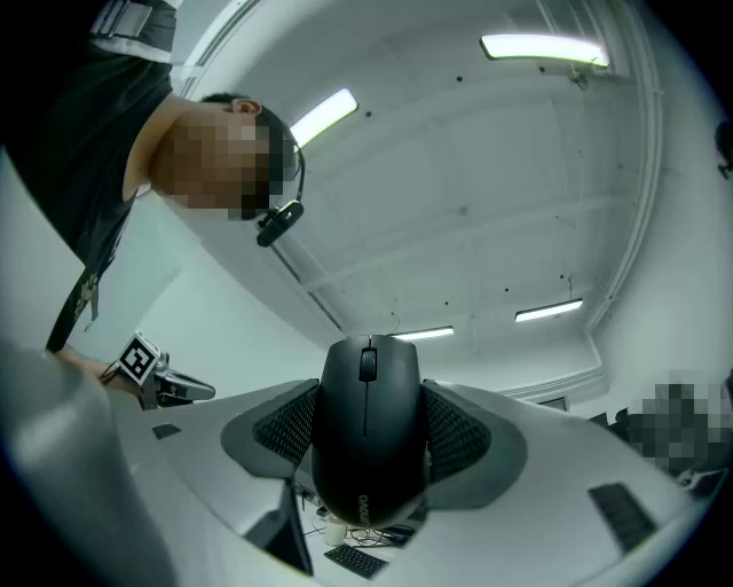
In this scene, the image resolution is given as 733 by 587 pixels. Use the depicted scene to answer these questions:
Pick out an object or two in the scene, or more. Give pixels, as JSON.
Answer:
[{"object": "mouse", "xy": [367, 430]}]

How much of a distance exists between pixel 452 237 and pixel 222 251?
3.21m

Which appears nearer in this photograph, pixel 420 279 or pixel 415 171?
pixel 415 171

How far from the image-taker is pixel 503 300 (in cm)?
274.7

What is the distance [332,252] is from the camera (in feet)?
9.18

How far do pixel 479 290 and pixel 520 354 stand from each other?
5.936 feet

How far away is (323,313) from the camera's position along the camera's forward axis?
3.60m

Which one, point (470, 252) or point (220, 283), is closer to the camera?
point (220, 283)

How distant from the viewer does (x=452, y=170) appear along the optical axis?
64.69 inches

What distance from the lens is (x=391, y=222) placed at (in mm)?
2272

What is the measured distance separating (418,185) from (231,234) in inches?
109.98

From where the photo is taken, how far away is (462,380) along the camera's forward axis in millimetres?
3219

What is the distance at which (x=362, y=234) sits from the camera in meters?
2.47

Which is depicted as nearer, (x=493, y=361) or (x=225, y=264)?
(x=225, y=264)

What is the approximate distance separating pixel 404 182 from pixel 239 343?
291.3 centimetres

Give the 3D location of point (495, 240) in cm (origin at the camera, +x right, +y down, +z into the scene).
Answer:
(177.7, -76.3, 209.9)

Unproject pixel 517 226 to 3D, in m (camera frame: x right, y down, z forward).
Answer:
(2.004, -0.921, 1.864)

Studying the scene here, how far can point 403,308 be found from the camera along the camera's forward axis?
3400 mm
